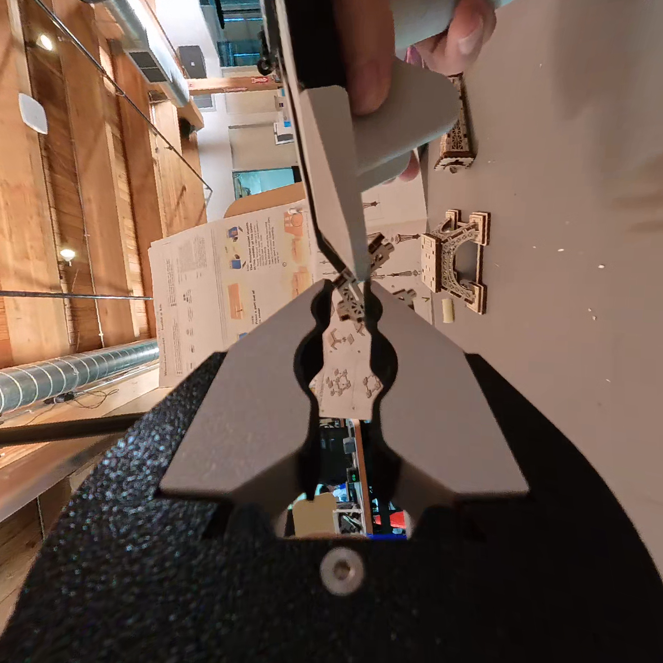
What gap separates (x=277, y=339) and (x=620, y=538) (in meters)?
0.082

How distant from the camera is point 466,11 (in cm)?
13.5

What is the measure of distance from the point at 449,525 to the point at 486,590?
11mm

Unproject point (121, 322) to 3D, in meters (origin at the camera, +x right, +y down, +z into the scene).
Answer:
(-2.457, -0.124, 4.395)

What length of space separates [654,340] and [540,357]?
3.32 inches

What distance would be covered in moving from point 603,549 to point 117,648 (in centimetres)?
6.8

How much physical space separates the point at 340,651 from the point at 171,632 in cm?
2.1

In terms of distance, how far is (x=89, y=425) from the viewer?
966mm

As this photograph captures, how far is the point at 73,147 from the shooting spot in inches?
165.39

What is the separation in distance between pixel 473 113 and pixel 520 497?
1.014ft

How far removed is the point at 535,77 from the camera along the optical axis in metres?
0.202

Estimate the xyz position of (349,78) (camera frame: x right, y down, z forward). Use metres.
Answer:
(0.006, -0.082, 0.115)

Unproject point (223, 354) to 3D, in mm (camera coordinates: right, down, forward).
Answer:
(-28, 6, 95)

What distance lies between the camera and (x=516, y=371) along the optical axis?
0.264m

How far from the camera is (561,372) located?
0.692 feet

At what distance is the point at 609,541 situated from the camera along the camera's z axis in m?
0.056

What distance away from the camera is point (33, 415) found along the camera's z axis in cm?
265.6

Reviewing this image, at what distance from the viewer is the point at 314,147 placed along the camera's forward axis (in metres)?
0.118
